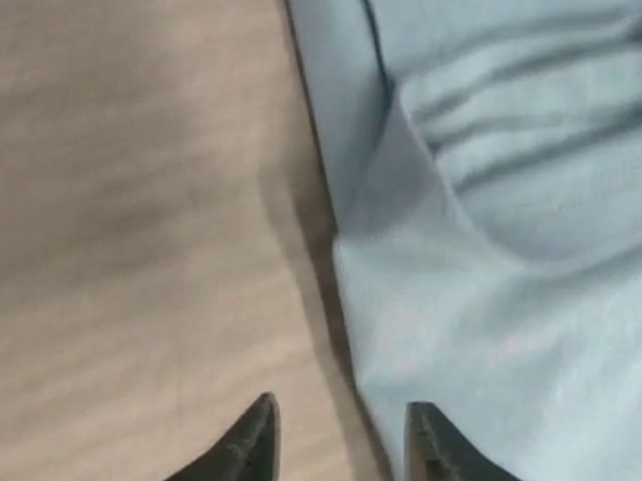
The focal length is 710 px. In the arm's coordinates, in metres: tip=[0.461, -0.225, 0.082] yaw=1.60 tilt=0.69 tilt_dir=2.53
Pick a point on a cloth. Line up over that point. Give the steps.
Cloth: at (624, 124)
Where the gripper would land: (251, 324)
Gap right in the image ≈ 0.121 m
Gap up in the image ≈ 0.054 m
Image right, in the arm's axes = (cos(yaw), sin(yaw)) = (cos(1.60), sin(1.60)) = (-0.029, 1.000)
Image up, in the arm's axes = (-sin(yaw), cos(yaw)) = (-1.000, -0.029)
Move = gap right × image right + gap up × image up = 0.121 × (-0.029, 1.000) + 0.054 × (-1.000, -0.029) = (-0.058, 0.119) m
New position = tip + move = (0.461, -0.225) + (-0.058, 0.119) = (0.403, -0.106) m
Length of the move = √((-0.058)² + 0.119²) = 0.132 m
Lined up before moving (within 0.02 m)? 0.132 ≥ 0.02, so no
